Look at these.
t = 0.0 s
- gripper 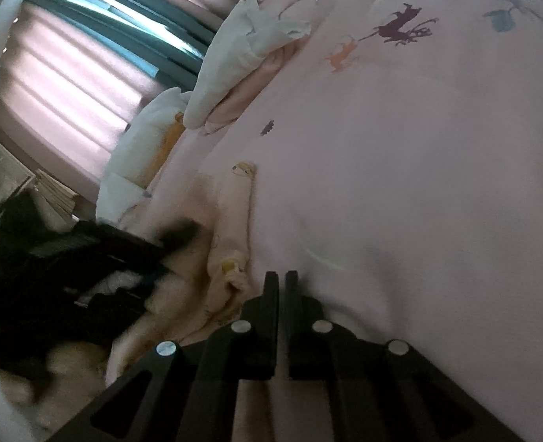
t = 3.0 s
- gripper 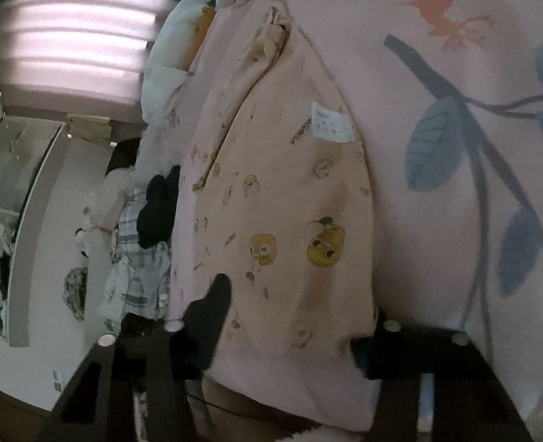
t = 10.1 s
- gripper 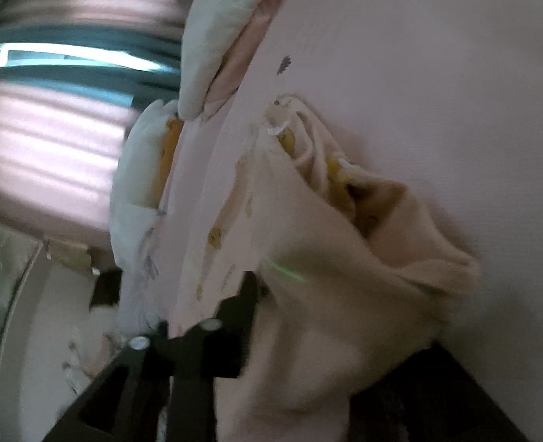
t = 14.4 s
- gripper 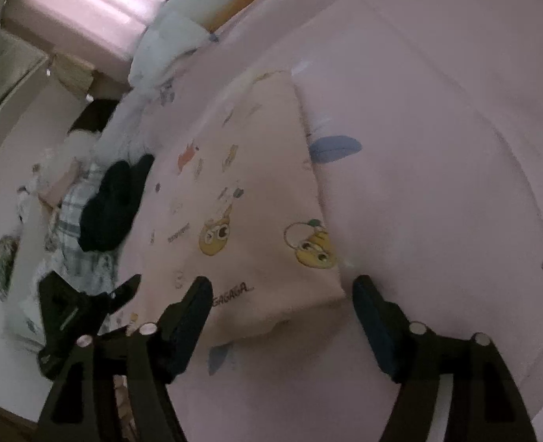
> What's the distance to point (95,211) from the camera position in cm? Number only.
55.3
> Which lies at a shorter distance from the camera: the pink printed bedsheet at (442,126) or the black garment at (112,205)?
pink printed bedsheet
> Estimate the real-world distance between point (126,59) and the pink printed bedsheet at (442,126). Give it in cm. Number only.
161.1
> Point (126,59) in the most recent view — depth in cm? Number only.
100.5
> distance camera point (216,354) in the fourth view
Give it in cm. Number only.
14.1
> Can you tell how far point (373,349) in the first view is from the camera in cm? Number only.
6.7
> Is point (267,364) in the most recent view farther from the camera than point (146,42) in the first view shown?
no
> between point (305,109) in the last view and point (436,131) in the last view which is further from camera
point (305,109) in the last view
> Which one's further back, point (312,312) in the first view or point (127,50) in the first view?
point (127,50) in the first view
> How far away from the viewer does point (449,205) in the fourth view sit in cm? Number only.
7.8
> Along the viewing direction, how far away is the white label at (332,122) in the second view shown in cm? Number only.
12.3
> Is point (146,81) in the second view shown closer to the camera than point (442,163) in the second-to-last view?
no
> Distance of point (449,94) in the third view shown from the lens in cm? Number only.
5.7
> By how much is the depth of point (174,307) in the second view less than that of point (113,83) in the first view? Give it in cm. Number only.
37.6
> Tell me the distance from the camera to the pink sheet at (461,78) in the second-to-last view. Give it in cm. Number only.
5.2
